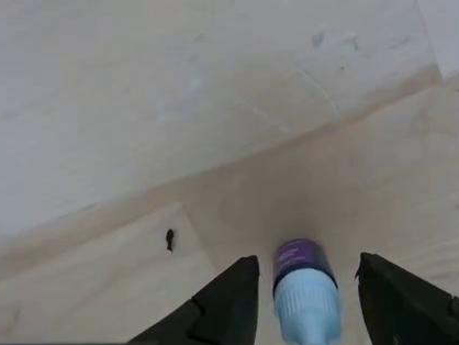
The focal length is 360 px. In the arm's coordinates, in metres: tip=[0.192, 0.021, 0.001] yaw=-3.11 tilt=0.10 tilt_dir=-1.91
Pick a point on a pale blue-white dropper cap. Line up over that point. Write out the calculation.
Pale blue-white dropper cap: pixel (308, 303)
Spot straight below the gripper: (306, 263)
Error right in the image ≈ -0.003 m
Error up in the image ≈ 0.004 m
Image right, in the arm's axes = (cos(yaw), sin(yaw)) = (cos(-3.11), sin(-3.11)) = (-1.000, -0.032)
Image up, in the arm's axes = (-sin(yaw), cos(yaw)) = (0.032, -1.000)
Move = error right × image right + error up × image up = -0.003 × (-1.000, -0.032) + 0.004 × (0.032, -1.000) = (0.003, -0.004) m
New position = tip + move = (0.192, 0.021) + (0.003, -0.004) = (0.195, 0.017) m
Length of the move = √(0.003² + (-0.004)²) = 0.005 m
Already lined up (within 0.02 m)? 0.005 < 0.02, so yes
